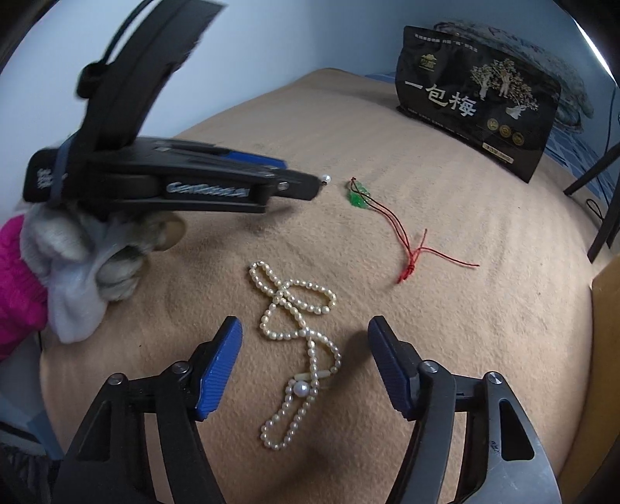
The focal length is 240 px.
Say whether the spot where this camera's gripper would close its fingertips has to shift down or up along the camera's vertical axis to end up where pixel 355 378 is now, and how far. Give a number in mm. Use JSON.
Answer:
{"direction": "down", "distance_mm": 26}

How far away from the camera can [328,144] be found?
241 millimetres

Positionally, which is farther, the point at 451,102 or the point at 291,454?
the point at 451,102

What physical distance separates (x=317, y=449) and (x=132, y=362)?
5.25 inches

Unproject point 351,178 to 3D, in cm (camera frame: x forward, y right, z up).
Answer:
(20.2, 4.1, 7.1)

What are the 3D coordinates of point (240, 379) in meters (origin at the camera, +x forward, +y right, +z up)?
(0.115, -0.036, -0.067)

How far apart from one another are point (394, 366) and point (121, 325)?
18.8cm

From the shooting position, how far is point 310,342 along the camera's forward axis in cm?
12.3

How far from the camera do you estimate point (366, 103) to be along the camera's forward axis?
1.047ft

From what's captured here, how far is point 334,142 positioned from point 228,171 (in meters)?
0.186

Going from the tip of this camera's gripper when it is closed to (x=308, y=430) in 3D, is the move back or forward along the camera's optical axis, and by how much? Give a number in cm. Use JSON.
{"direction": "back", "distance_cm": 3.3}

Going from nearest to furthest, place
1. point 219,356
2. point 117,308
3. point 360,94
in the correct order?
point 219,356
point 117,308
point 360,94

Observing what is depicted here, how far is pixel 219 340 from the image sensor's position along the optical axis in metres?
0.095

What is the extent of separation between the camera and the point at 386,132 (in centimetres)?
25.4

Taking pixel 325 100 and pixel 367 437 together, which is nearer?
pixel 367 437

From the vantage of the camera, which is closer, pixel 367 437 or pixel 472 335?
pixel 367 437

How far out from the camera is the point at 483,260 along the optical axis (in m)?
0.139

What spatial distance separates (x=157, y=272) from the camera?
0.542 ft

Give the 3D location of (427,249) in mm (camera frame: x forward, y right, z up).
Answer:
(149, 85, 6)

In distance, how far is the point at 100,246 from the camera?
0.097 m

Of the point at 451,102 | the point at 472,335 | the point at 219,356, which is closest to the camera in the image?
the point at 219,356

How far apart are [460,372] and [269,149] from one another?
26.6 centimetres

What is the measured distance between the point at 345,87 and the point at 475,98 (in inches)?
10.48

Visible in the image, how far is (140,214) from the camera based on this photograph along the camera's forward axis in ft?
0.356

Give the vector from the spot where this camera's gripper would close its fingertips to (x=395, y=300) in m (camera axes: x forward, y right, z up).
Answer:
(0.003, 0.052, 0.012)

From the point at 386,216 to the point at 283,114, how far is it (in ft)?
0.802

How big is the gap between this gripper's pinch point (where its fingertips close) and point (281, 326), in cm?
1.5
